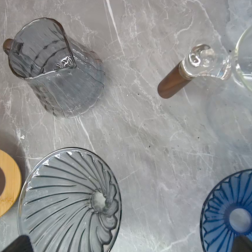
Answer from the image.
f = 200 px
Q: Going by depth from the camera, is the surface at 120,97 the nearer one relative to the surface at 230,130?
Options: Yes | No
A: No
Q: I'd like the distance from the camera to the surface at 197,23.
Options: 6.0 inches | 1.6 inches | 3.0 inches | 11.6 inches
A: 11.6 inches
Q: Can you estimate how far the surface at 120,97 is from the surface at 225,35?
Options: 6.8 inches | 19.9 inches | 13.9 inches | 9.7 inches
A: 6.8 inches
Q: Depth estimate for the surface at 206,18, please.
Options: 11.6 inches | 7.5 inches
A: 11.6 inches
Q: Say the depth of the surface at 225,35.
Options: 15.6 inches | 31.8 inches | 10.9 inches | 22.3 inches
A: 10.9 inches
